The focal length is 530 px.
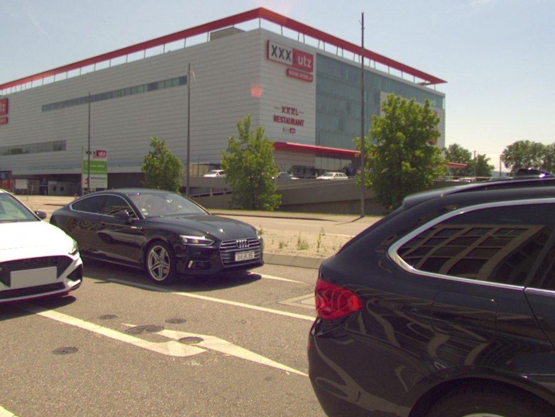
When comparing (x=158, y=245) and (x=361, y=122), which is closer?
(x=158, y=245)

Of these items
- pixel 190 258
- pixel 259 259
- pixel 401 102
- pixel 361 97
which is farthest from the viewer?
pixel 401 102

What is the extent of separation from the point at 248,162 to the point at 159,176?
12523mm

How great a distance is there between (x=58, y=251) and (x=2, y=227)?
32.4 inches

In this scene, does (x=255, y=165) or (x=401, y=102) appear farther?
(x=255, y=165)

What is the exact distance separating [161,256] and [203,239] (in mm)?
718

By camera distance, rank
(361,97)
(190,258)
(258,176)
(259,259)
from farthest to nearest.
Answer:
(258,176) > (361,97) > (259,259) > (190,258)

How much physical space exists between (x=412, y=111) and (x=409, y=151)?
3069 millimetres

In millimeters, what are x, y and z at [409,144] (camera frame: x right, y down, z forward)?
(8398, -4016, 34709)

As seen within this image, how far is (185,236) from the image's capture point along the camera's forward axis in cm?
757

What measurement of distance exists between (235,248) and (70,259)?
2.30 m

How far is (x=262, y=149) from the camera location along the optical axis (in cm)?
4257

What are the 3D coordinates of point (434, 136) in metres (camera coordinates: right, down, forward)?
(9.63, -4.33, 33.47)

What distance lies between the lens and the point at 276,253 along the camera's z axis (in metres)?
10.2

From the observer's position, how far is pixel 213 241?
7.59 meters

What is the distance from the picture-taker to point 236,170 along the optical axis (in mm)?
42779

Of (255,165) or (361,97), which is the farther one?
(255,165)

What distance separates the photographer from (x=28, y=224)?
686 cm

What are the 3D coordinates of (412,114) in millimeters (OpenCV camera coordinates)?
(8616, -5881, 34632)

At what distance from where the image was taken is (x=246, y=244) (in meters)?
7.84

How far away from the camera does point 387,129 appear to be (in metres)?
34.2

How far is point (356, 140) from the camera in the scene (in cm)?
3662

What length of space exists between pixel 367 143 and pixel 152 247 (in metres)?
29.8
